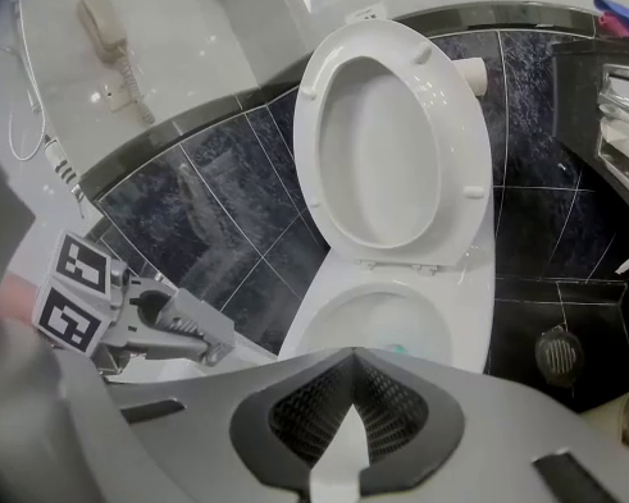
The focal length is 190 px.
[request] Say the depth of the spot at pixel (x=432, y=123).
[reply] 0.192 m.
[request] What depth does the camera see the spot at pixel (x=259, y=192) at?
[reply] 0.611 m.
[request] Is the separation between the spot at pixel (x=369, y=110) and the camera under 0.1 m? Return a boolean.
[reply] False
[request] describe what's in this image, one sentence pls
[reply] A view down into a bathroom with dark marbled tiles and a white toilet with its seat up, with a grey gripper carrying black-and-white markers at the left and a grey device housing across the bottom.
[request] I'm checking: the point at (x=378, y=316) further than 1 m from the camera? Return a boolean.
[reply] False
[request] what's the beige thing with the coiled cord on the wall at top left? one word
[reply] Phone
